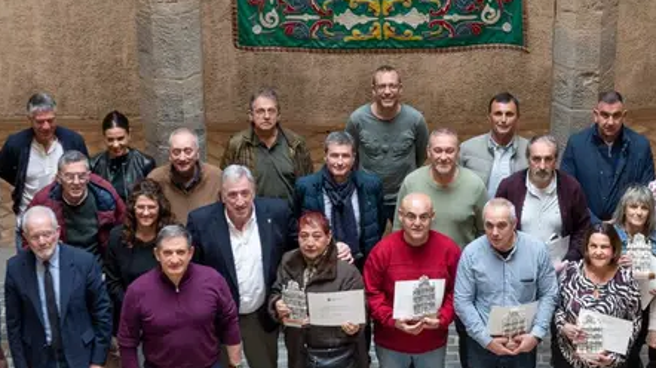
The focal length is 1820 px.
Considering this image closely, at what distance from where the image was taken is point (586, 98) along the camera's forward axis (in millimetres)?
11570

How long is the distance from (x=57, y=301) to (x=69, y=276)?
140 millimetres

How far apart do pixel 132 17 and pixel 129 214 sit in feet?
15.3

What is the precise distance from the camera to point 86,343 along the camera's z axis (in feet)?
31.1

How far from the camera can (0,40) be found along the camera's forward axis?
14.2m

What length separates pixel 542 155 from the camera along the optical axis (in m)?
9.86

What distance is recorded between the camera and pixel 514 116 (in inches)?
413

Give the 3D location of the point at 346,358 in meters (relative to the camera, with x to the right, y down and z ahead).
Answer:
(0.10, 0.92, 9.56)

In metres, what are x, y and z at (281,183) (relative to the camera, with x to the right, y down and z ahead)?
(-0.27, 0.00, 10.48)

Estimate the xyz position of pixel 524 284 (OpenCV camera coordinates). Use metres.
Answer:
(1.02, 0.52, 9.38)

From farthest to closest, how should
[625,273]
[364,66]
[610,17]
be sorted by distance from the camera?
[364,66], [610,17], [625,273]

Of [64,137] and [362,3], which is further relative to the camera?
[362,3]

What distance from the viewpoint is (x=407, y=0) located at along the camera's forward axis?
43.5ft

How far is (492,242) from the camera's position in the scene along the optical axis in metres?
9.29

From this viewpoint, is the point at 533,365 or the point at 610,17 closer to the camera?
the point at 533,365

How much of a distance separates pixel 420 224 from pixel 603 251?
3.10ft

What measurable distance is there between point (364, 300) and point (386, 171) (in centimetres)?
155

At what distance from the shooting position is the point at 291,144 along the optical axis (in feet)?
34.8

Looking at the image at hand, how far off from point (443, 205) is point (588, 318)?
4.02ft

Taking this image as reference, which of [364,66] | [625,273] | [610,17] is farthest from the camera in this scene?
[364,66]

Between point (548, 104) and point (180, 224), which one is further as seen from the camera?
point (548, 104)

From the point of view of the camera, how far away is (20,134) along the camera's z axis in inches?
425

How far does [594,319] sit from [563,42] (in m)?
2.80
